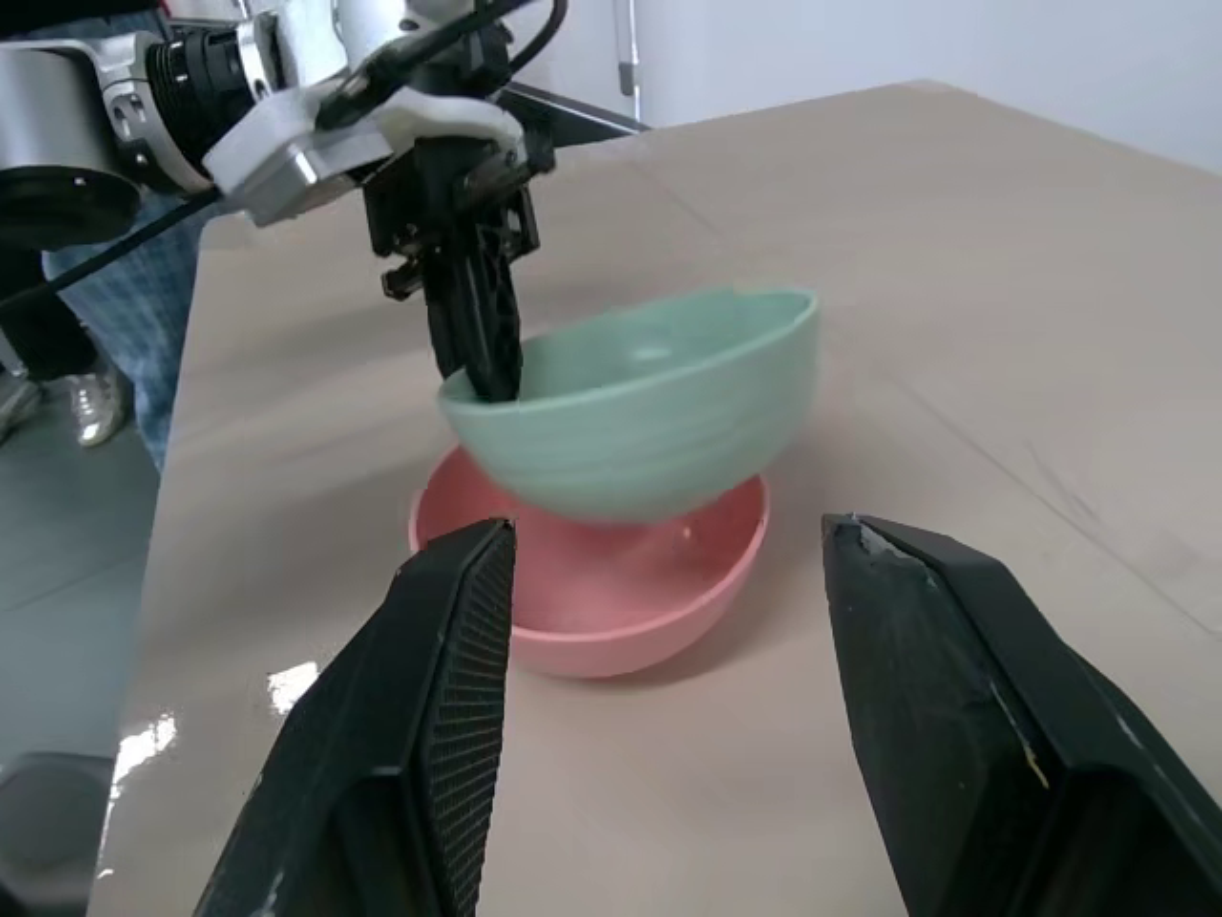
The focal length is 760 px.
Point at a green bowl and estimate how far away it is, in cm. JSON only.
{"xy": [655, 405], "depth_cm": 21.8}
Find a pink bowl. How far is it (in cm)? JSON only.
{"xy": [608, 597], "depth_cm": 30.7}
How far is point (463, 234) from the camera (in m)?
0.27
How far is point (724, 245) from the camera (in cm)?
56.5
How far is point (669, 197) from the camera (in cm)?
64.6
